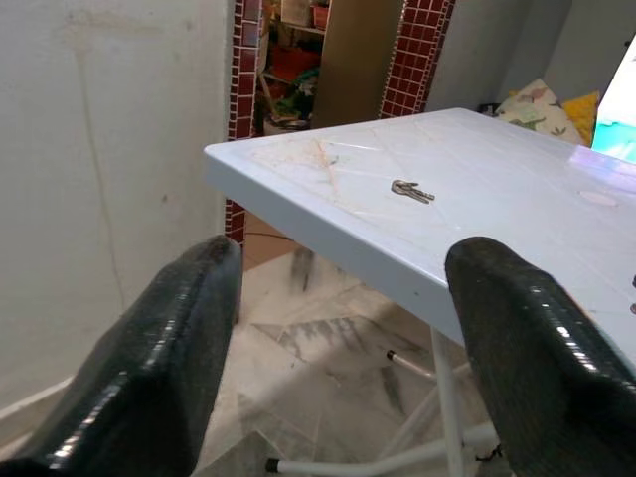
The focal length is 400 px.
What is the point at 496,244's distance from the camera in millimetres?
90

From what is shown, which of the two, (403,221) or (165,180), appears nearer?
(403,221)

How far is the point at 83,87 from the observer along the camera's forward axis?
0.66 m

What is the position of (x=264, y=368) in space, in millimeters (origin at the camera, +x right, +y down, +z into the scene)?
(-142, 352, 1062)

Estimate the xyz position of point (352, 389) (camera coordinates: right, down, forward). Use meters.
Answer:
(0.089, 0.399, 1.042)

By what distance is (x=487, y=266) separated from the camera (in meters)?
0.08

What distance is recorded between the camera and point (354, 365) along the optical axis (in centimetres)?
111.3

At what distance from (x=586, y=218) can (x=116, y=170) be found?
0.78 meters

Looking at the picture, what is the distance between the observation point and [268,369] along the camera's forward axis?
3.492 feet

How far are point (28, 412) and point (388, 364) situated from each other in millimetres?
853

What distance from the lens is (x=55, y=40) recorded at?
0.60 m

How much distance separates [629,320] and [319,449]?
755mm

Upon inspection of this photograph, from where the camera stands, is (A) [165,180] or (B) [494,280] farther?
(A) [165,180]

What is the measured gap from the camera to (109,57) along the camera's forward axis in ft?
2.20

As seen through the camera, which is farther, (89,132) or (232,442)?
(232,442)

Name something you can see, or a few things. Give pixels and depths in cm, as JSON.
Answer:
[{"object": "keys", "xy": [411, 190], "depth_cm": 46.1}]

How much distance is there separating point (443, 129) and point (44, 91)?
68.6cm

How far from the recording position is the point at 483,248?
0.09 meters
